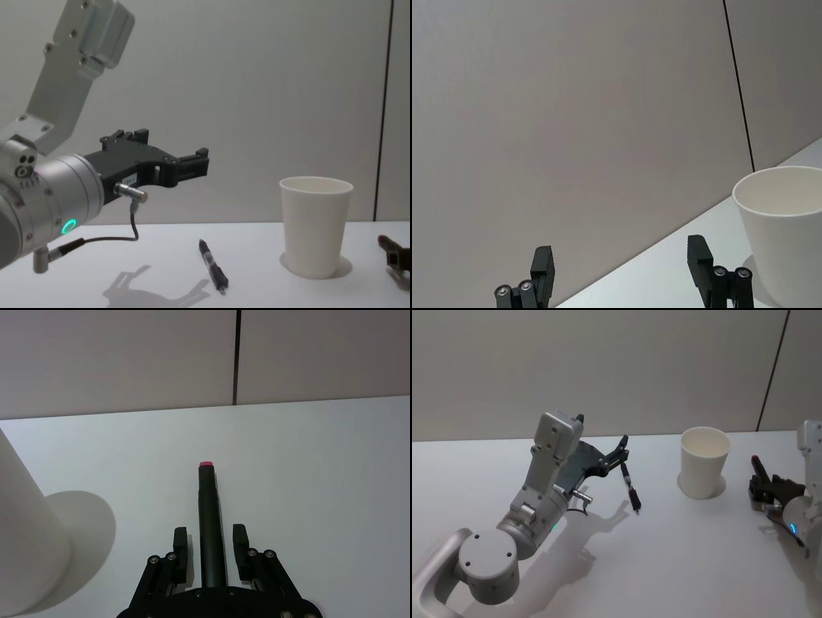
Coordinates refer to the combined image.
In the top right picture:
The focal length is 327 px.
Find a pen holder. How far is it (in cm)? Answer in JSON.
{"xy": [793, 235], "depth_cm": 24.2}
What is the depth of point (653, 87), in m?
0.41
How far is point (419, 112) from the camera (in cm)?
29.2
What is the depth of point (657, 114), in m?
0.42
